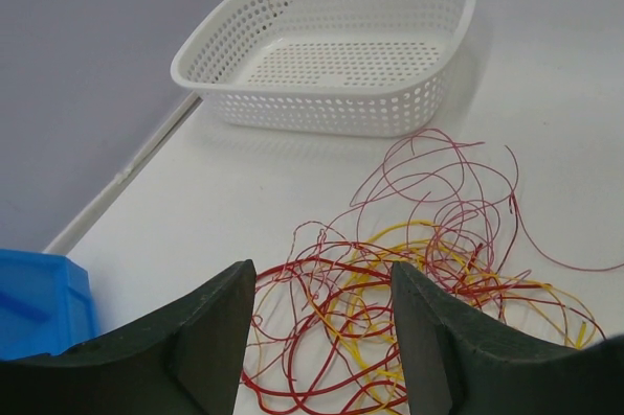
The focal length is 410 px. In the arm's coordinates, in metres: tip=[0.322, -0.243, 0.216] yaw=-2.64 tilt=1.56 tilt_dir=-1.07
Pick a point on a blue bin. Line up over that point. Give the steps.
Blue bin: at (47, 308)
Going straight down, the gripper lands at: (405, 406)
Offset right in the picture ≈ -0.354 m
Offset up in the picture ≈ 0.113 m
Picture right, in the arm's axes = (cos(yaw), sin(yaw)) = (cos(-2.64), sin(-2.64)) = (-0.877, -0.481)
Picture up, in the arm's axes = (-sin(yaw), cos(yaw)) = (0.481, -0.877)
Move = offset right * picture right + offset up * picture up = -0.354 * (-0.877, -0.481) + 0.113 * (0.481, -0.877) = (0.365, 0.071) m
Target = tip + move = (0.322, -0.243) + (0.365, 0.071) = (0.687, -0.172) m
Distance to move = sqrt(0.365^2 + 0.071^2) = 0.372 m
Lined up before the move (within 0.02 m)? 0.372 >= 0.02, so no
